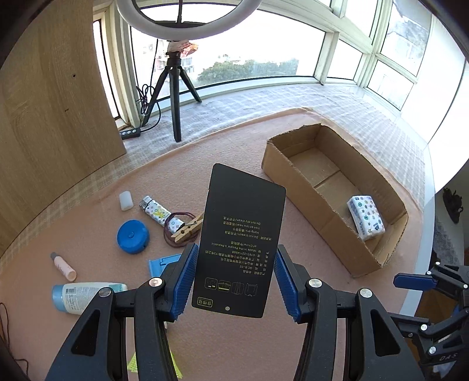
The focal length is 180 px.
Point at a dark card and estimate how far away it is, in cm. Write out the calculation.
Position in the image: (245, 205)
Endpoints: (201, 234), (276, 248)
Size in the image = sqrt((276 - 201)^2 + (248 - 234)^2) = 76 px
True size ≈ 5.0 cm
Depth = focal length * true size / size in the image = 180 * 5.0 / 76 = 11.8 cm
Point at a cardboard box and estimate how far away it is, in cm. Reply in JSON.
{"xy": [321, 171], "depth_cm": 34.4}
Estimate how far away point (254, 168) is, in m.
0.340
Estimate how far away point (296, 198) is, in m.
0.280
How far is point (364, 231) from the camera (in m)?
0.242
